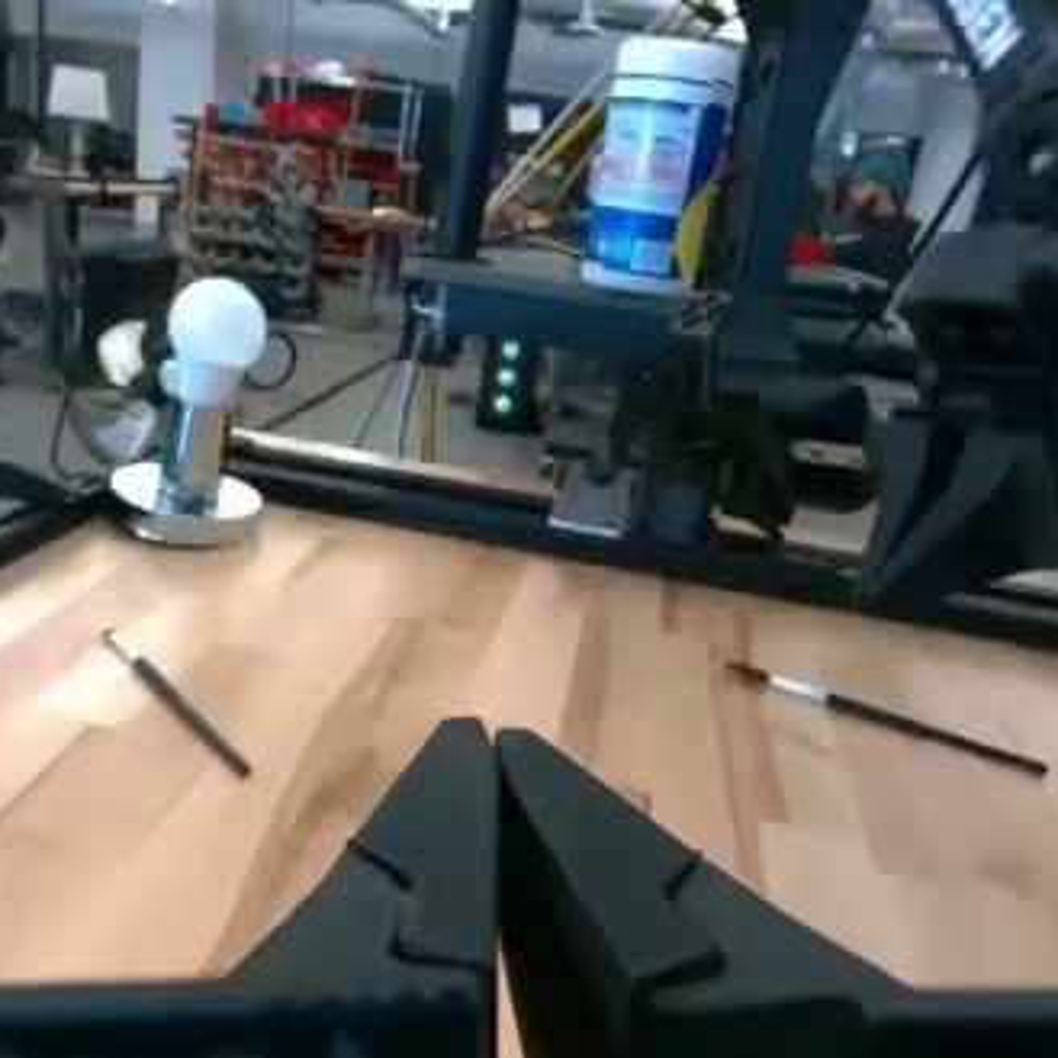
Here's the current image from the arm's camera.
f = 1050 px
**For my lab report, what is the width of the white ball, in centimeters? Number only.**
5.5

